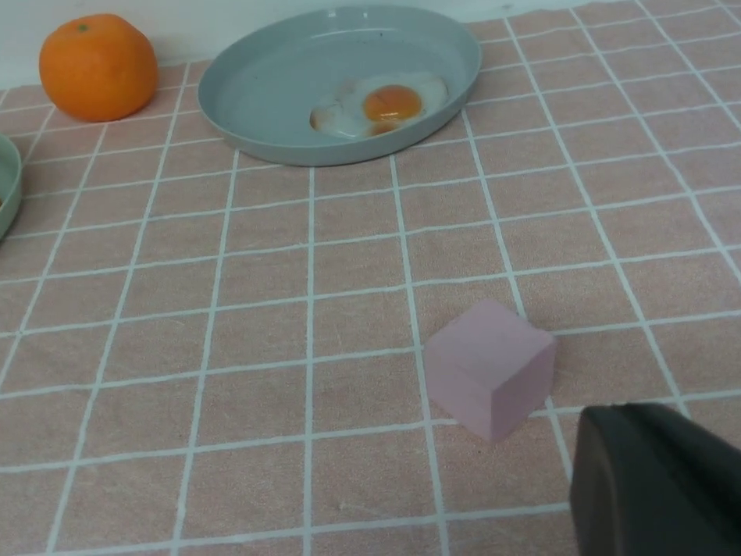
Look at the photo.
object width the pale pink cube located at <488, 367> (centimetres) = 4.9
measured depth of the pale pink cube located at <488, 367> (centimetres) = 25.1
